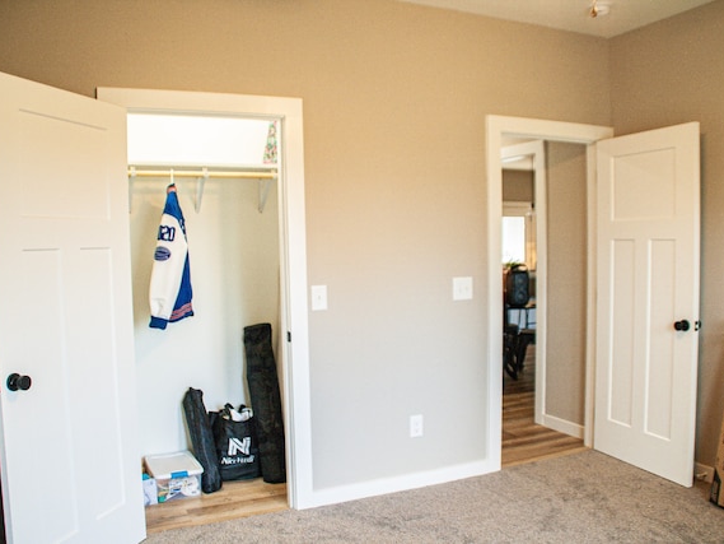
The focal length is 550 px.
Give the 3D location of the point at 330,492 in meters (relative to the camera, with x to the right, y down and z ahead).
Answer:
(-0.17, 1.15, 2.89)

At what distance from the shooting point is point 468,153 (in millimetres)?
3091

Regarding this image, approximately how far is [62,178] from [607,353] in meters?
3.10

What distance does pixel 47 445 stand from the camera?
7.07 feet

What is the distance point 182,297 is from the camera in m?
3.20

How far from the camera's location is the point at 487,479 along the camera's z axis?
123 inches

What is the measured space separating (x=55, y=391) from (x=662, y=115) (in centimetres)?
347

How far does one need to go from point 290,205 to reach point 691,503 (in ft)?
8.36

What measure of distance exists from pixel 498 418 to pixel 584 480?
576mm

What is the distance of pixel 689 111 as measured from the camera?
10.2 ft

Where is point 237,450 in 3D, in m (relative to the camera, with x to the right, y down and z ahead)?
(-0.74, 1.06, 3.28)

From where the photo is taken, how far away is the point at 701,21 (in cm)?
300

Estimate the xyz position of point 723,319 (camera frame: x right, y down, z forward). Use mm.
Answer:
(1990, 259, 2975)

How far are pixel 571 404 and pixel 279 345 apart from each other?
82.1 inches

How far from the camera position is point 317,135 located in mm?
2786

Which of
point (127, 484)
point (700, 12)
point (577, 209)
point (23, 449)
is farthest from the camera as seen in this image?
point (577, 209)

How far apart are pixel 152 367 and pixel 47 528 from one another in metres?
1.33

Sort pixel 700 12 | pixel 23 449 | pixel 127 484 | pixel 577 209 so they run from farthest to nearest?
1. pixel 577 209
2. pixel 700 12
3. pixel 127 484
4. pixel 23 449

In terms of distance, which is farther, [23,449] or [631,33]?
[631,33]

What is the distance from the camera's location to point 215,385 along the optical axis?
3559 mm

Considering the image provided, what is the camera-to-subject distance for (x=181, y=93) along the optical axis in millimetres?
2553

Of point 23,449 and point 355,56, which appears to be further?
point 355,56

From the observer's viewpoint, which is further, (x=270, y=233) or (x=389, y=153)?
(x=270, y=233)
